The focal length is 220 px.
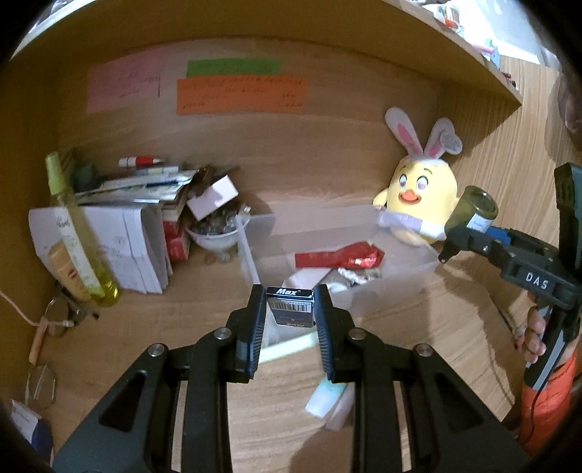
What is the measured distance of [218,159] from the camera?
1.139 ft

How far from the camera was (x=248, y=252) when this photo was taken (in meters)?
0.244

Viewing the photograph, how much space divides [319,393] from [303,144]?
36.9 centimetres

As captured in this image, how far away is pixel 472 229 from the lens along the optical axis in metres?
0.147

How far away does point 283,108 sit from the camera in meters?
0.326

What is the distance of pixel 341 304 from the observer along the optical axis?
0.735 ft

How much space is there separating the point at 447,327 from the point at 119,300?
0.481 metres

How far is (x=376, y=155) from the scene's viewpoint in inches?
16.47

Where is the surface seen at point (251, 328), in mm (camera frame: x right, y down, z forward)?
(-15, 35, 79)

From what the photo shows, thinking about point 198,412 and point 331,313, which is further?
point 331,313

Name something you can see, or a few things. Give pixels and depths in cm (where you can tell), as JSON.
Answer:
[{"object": "small dark box", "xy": [291, 307], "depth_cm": 12.3}, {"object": "clear plastic bin", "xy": [407, 275]}, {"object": "tall yellow spray bottle", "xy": [78, 240]}, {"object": "red wrapper", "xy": [340, 257], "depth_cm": 32.9}]

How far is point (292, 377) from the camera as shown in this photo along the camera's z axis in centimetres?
20.1

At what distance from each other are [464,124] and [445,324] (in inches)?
15.20

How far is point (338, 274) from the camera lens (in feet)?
1.061

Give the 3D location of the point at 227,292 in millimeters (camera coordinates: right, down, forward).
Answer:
(-86, 78, 290)

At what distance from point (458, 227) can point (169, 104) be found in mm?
407

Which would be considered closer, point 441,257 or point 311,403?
point 311,403

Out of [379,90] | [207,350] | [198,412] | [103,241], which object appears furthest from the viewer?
[379,90]
